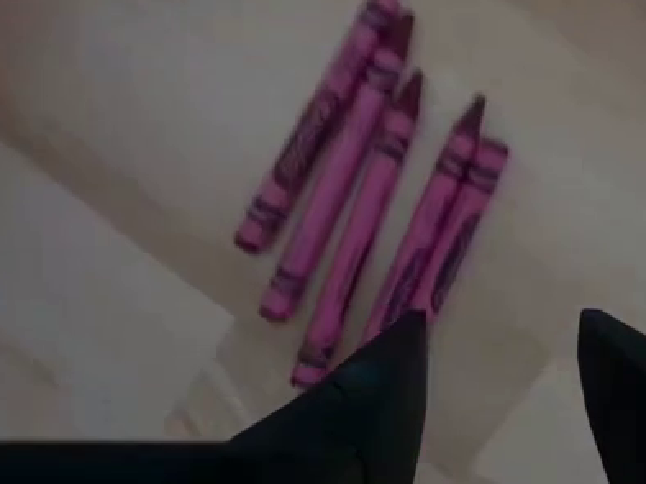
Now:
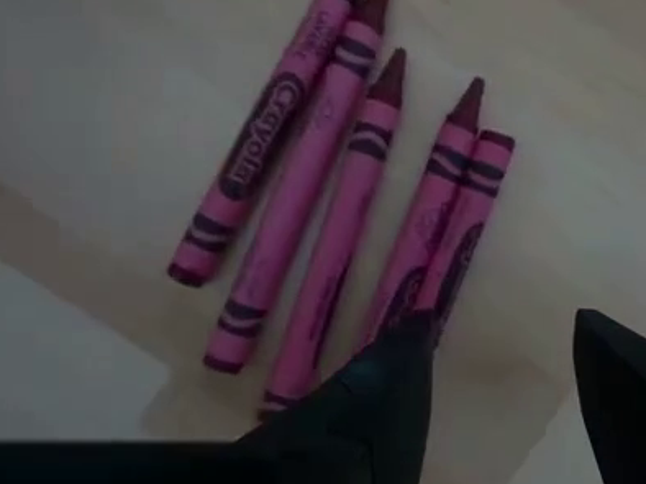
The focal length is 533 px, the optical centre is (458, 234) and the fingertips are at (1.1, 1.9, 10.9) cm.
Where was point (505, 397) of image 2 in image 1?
[498, 356]
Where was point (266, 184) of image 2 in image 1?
[310, 176]
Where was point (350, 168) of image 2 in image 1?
[374, 167]
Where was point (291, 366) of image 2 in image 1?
[323, 320]
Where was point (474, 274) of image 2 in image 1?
[472, 255]
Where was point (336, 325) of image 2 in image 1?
[360, 289]
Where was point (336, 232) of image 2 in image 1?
[361, 219]
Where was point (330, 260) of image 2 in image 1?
[355, 240]
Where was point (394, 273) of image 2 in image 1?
[406, 251]
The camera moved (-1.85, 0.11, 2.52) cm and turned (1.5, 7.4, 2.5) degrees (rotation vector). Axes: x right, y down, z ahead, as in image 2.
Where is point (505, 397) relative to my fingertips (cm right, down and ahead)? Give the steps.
Same point in image 1: (498, 356)
Lens distortion: small
Corrected for the turn = (498, 356) rotated by (-1.5, -7.4, -2.5) degrees = (435, 370)
Shift in x = 435 - 505 = -70 px
Pixels from centre = 435 - 458 = -23 px
Depth = (focal length × move right - pixels from centre × move ahead) / shift = (533 × (-1.85) - (-23) × 2.52) / (-70) = (-986.05 - (-57.96)) / (-70) = -928.09 / (-70) = 13.3 cm
Right of the camera = (x - centre x) × depth / focal length = (505 - 458) × 13.3 / 533 = 1.2 cm
Down from the camera = (y - centre y) × depth / focal length = (397 - 234) × 13.3 / 533 = 4.1 cm
Offset = (right, down, depth) - fingertips = (1.2, 4.1, 13.3) - (1.1, 1.9, 10.9) = (0.1, 2.2, 2.4) cm
If I closed now, would that point be between the fingertips? no
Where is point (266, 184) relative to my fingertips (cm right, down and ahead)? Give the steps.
Same point in image 1: (310, 176)
Lens distortion: small
Corrected for the turn = (310, 176) rotated by (-1.5, -7.4, -2.5) degrees = (231, 196)
Shift in x = 231 - 266 = -35 px
Pixels from centre = 231 - 458 = -227 px
Depth = (focal length × move right - pixels from centre × move ahead) / shift = (533 × (-1.85) - (-227) × 2.52) / (-35) = (-986.05 - (-572.04)) / (-35) = -414.01 / (-35) = 11.8 cm
Right of the camera = (x - centre x) × depth / focal length = (266 - 458) × 11.8 / 533 = -4.3 cm
Down from the camera = (y - centre y) × depth / focal length = (184 - 234) × 11.8 / 533 = -1.1 cm
Offset = (right, down, depth) - fingertips = (-4.3, -1.1, 11.8) - (1.1, 1.9, 10.9) = (-5.4, -3.0, 0.9) cm
If I closed now, would that point be between the fingertips? no
